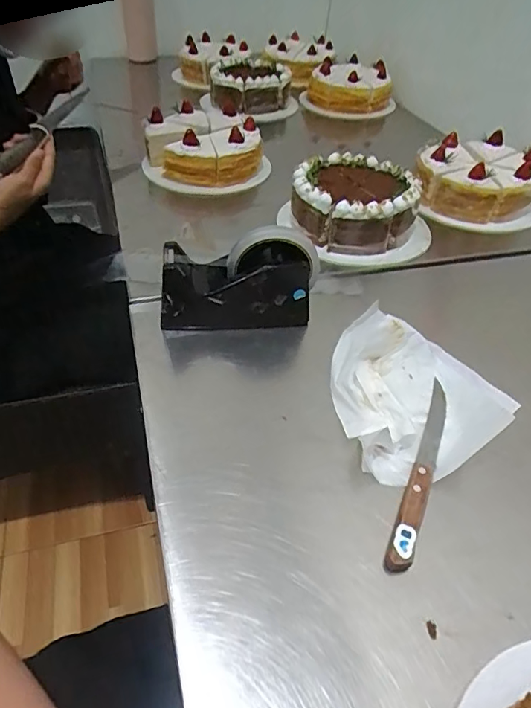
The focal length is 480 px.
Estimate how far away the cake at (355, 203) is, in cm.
65.1
